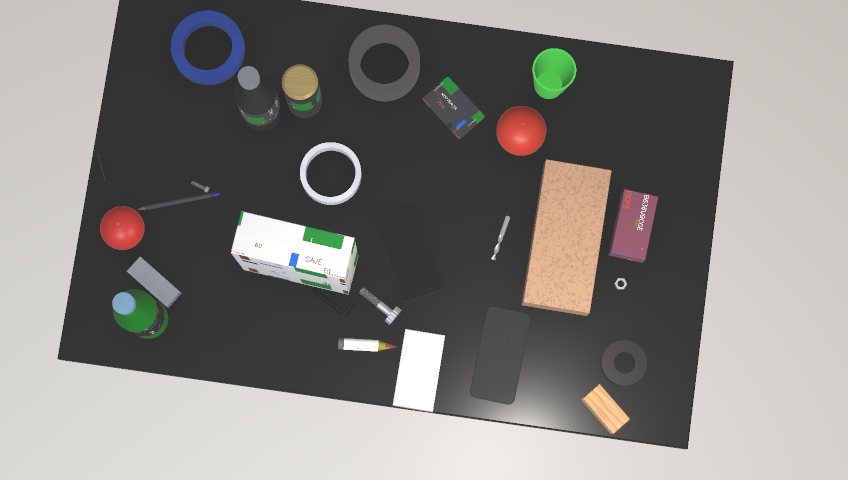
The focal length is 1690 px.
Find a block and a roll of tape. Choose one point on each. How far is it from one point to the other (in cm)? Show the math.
Block: pixel (605, 409), depth: about 250.5 cm
Roll of tape: pixel (194, 25), depth: about 259.0 cm
Gap in the image plane: about 84.8 cm
Depth gap = 259.0 - 250.5 = 8.5 cm
Distance = sqrt(gap in the image plane^2 + depth gap^2) = sqrt(84.8^2 + 8.5^2) = 85.2 cm
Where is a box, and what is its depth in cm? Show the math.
Pixel: (295, 252)
Opposite edges: (234, 238), (355, 267)
Span in the image = sqrt((355 - 234)^2 + (267 - 238)^2) = 124 px
Actual span: about 18.4 cm
Distance from the camera = focal length * actual span / span in the image = 1690 * 18.4 / 124 = 250.8 cm
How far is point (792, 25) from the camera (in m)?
3.297
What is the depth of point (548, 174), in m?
2.540
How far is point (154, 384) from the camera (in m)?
3.185
